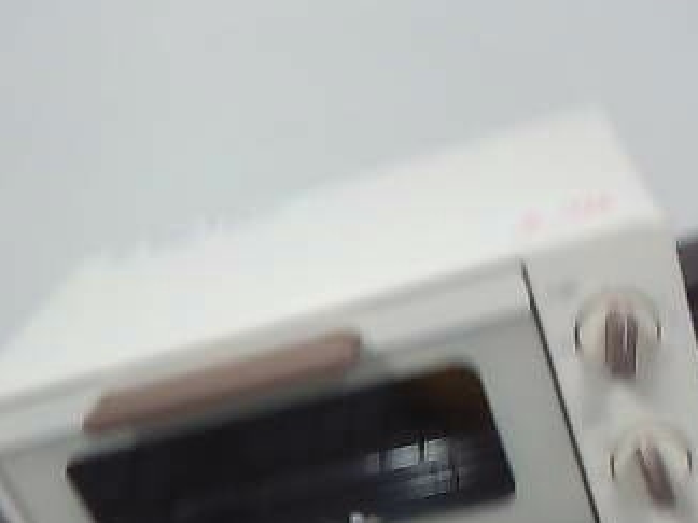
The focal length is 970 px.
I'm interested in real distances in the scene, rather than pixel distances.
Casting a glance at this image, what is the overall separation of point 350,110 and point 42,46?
262 millimetres

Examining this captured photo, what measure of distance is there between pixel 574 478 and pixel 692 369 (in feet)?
0.264

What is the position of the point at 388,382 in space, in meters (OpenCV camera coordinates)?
(0.019, 0.058, 0.460)

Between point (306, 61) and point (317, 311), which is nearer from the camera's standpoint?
point (317, 311)

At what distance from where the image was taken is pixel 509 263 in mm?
429

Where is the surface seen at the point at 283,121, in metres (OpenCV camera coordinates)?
(-0.057, -0.120, 0.858)

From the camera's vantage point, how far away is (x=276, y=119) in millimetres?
857

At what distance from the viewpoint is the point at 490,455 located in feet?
1.549

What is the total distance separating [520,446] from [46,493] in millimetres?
246

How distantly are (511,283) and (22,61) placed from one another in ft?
1.852

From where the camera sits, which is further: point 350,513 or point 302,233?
point 302,233

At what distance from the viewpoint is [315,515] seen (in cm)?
49.6

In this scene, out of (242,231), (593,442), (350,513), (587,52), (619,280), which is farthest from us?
(587,52)

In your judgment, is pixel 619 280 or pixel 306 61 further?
pixel 306 61

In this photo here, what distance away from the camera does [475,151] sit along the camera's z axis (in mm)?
599

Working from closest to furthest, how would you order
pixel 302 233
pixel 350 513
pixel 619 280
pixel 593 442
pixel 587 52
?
1. pixel 619 280
2. pixel 593 442
3. pixel 350 513
4. pixel 302 233
5. pixel 587 52

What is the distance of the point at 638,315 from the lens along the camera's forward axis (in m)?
0.432

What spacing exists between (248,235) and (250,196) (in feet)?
0.955

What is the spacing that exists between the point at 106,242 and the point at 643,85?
1.619 ft

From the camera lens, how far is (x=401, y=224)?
515 mm

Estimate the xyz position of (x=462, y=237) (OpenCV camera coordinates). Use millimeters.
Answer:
(54, -11, 466)

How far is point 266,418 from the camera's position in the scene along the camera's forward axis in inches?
18.66

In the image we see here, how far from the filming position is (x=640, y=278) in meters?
0.426
